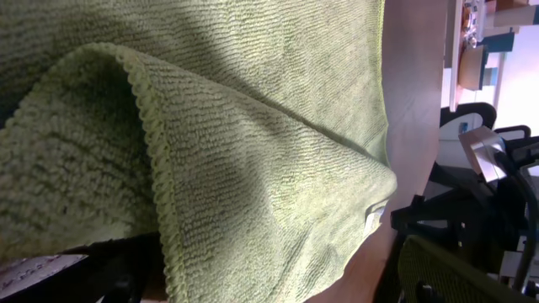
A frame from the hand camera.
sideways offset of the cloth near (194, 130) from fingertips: Left by 2.0 cm.
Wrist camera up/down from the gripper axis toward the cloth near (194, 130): Up.
